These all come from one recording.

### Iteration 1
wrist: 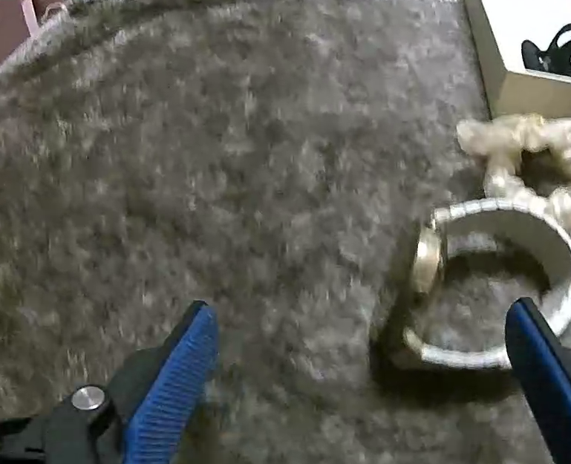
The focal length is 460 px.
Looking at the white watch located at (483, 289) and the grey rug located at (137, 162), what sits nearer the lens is the white watch.

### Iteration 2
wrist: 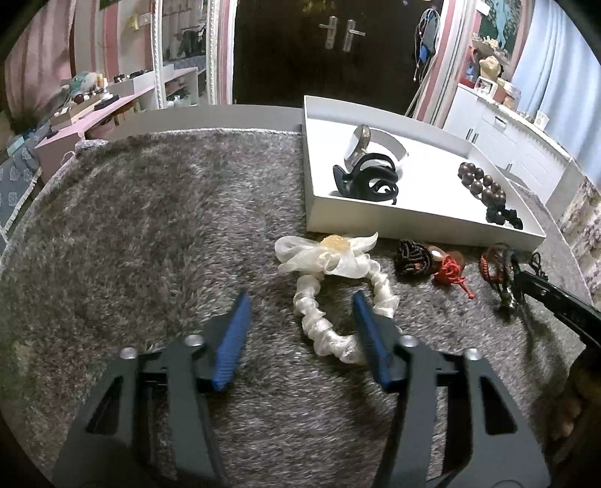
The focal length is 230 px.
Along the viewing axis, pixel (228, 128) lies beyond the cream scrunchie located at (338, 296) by 12 centimetres.
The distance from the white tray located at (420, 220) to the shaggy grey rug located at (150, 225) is 20 centimetres.

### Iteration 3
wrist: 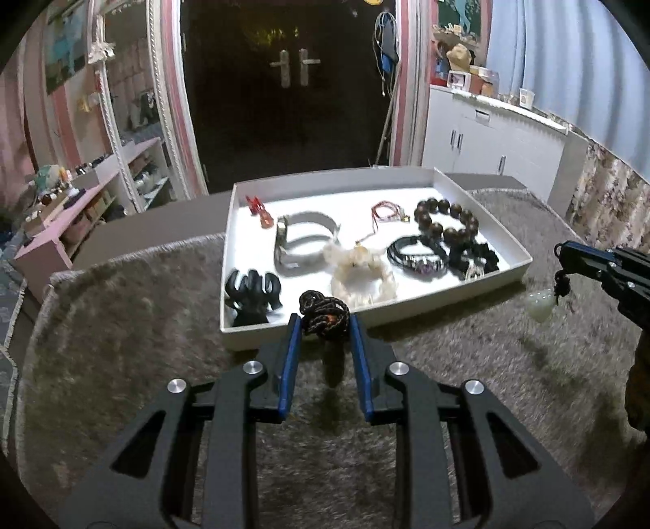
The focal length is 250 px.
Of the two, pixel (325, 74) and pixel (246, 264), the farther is pixel (325, 74).
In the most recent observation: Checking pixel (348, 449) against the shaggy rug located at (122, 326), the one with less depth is pixel (348, 449).
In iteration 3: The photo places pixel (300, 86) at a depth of 136 centimetres.
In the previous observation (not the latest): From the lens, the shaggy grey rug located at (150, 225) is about 15 centimetres away.
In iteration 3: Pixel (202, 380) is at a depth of 17 centimetres.
